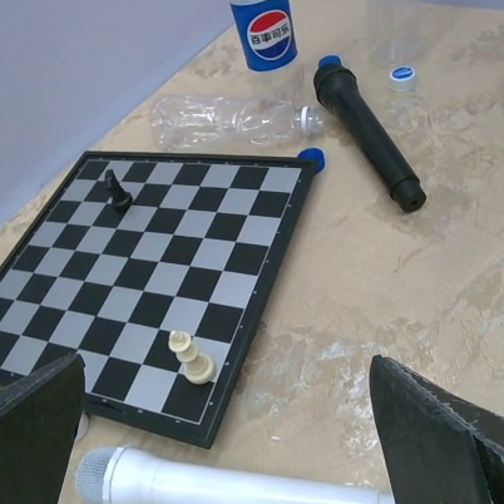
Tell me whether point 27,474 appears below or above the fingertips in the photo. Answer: below
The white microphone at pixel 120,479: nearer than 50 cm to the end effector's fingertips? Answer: yep
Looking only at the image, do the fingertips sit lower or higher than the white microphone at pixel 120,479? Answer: higher
